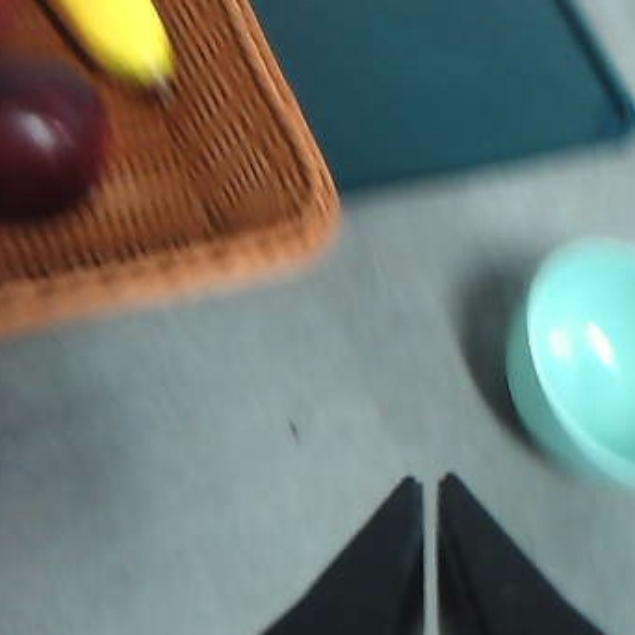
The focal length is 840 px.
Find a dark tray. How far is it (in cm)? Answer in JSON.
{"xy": [420, 56], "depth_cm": 49.7}
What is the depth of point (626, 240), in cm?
51.4
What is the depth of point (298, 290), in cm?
39.4
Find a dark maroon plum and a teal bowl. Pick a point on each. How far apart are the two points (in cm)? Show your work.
Dark maroon plum: pixel (13, 140), depth ≈ 29.1 cm
Teal bowl: pixel (630, 362), depth ≈ 45.4 cm
Difference in the image plane ≈ 26.5 cm
Depth difference = 45.4 − 29.1 = 16.3 cm
Distance = √(difference in the image plane² + depth difference²) = √(26.5² + 16.3²) = 31.1 cm
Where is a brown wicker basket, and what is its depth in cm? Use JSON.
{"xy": [212, 203], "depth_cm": 37.8}
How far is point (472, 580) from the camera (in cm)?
9.0
